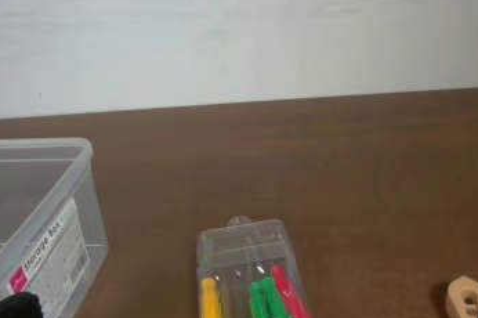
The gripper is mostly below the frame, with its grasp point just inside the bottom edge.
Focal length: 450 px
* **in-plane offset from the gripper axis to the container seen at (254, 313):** 0.1 inches left; 5.9 inches down
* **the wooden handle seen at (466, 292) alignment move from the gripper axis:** 5.3 inches right; 5.2 inches down
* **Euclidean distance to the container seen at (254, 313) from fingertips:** 8.4 inches
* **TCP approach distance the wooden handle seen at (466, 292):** 6.1 inches
